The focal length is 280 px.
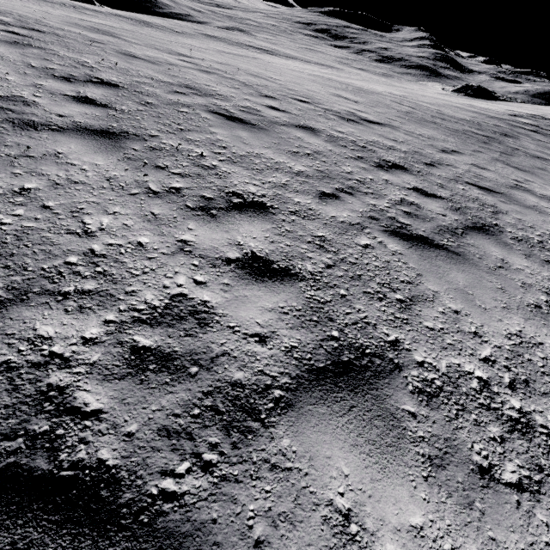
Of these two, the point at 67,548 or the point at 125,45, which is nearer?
the point at 67,548

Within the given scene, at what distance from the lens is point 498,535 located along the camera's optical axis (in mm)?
1521

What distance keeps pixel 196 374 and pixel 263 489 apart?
2.35ft

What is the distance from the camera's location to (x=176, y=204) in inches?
115

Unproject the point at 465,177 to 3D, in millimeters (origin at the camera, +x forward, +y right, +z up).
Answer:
(6508, 4505, 2308)

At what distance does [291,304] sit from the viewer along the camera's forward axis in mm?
2342

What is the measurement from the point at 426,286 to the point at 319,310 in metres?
1.44

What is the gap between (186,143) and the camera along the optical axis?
4.07 metres

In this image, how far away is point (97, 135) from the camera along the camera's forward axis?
3.56 metres

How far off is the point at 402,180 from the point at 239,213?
3754mm

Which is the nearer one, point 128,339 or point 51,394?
point 51,394

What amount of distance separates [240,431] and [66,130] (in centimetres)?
408

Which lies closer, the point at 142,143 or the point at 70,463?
the point at 70,463

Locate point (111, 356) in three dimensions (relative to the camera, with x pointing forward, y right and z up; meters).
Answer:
(1.67, -1.00, -0.49)

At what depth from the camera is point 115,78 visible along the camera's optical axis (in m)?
5.25

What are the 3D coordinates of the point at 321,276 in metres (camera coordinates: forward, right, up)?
(2.70, 0.46, -0.01)

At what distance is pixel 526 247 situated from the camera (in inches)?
176

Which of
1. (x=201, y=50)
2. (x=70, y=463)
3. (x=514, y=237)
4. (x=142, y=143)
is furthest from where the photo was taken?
(x=201, y=50)

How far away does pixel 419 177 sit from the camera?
5.68 metres

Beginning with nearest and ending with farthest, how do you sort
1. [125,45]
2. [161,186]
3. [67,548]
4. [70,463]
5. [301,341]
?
[67,548]
[70,463]
[301,341]
[161,186]
[125,45]

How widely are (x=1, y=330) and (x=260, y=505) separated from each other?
176cm

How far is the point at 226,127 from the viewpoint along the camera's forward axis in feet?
16.2

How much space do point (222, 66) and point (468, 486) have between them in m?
11.8
